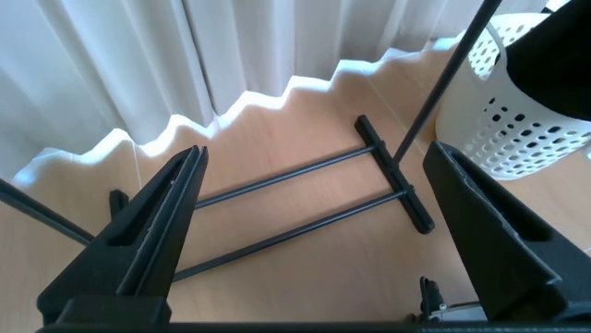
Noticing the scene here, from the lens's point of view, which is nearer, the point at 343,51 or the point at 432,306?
the point at 432,306

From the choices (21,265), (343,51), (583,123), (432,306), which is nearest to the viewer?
(432,306)

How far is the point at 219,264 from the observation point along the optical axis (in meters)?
0.745

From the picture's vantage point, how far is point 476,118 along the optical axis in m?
0.762

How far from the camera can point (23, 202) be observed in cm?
44.0

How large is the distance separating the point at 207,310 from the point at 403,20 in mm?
1077

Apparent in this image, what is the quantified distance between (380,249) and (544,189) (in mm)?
552

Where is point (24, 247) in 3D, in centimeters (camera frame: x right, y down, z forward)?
(-69.1, 21.2, 77.0)

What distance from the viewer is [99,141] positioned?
2.978 ft

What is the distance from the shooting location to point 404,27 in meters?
1.064

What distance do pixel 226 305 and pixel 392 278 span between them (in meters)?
0.411

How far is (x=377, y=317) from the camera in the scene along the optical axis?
69.8 cm

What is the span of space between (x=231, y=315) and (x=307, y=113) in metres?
0.649

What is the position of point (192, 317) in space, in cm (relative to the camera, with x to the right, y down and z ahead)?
(-23.1, 35.1, 69.2)

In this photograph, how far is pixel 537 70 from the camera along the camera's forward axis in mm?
605

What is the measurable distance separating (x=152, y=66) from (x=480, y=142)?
2.909ft

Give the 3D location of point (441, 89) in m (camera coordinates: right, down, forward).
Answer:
(0.299, -0.152, 0.600)

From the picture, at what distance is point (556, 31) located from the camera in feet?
1.804

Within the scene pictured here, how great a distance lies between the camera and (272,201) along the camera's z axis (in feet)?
2.797

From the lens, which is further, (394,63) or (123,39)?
(394,63)

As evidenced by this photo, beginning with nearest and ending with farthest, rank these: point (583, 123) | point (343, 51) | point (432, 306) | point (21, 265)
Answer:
point (432, 306) → point (583, 123) → point (21, 265) → point (343, 51)

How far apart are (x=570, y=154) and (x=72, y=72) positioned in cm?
144.5

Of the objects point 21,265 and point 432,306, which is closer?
point 432,306
